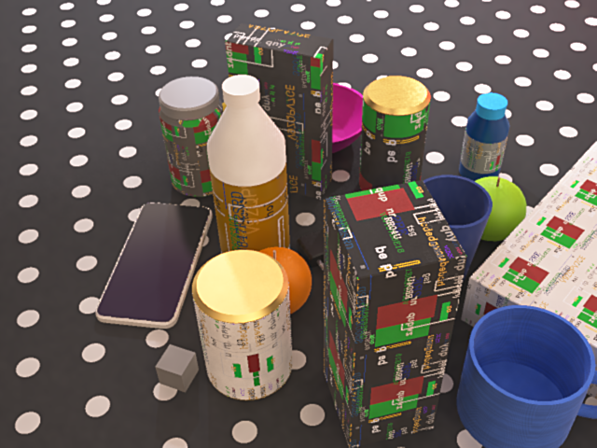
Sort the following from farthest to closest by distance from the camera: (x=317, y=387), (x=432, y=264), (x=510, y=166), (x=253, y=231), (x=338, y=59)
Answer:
1. (x=338, y=59)
2. (x=510, y=166)
3. (x=253, y=231)
4. (x=317, y=387)
5. (x=432, y=264)

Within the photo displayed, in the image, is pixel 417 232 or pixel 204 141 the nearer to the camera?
pixel 417 232

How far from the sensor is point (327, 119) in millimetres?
733

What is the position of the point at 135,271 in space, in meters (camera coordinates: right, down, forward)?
(-0.158, 0.046, 0.701)

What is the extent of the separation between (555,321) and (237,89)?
12.29 inches

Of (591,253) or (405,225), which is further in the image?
(591,253)

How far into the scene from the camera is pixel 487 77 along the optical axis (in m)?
0.946

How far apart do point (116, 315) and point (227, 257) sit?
154 millimetres

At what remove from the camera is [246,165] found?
23.86 inches

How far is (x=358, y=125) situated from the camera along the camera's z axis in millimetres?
845

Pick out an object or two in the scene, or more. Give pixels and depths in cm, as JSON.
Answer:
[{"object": "phone", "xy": [155, 266], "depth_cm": 70.5}, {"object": "bottle", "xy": [248, 172], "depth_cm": 61.0}]

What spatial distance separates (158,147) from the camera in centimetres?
85.5

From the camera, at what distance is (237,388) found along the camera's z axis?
0.588 m

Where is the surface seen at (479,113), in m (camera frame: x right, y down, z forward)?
(0.187, -0.114, 0.747)

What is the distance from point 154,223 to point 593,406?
0.445m

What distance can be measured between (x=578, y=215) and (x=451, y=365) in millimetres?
188

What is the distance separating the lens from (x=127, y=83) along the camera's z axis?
95.7 centimetres

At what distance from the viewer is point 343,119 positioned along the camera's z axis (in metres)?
0.870
